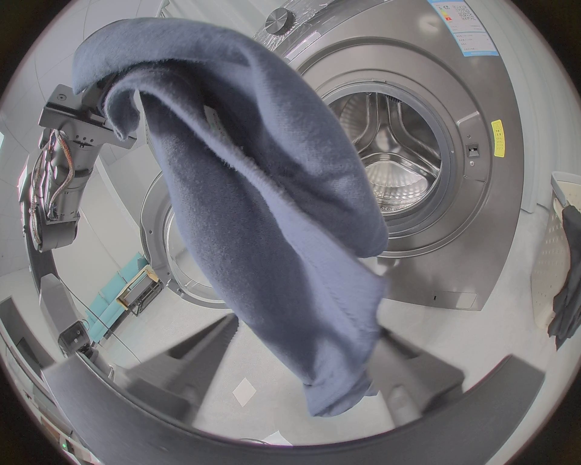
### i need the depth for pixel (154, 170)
Roughly 0.290 metres

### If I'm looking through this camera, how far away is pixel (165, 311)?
Roughly 1.345 metres

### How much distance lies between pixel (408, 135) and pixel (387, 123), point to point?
Roughly 0.074 metres

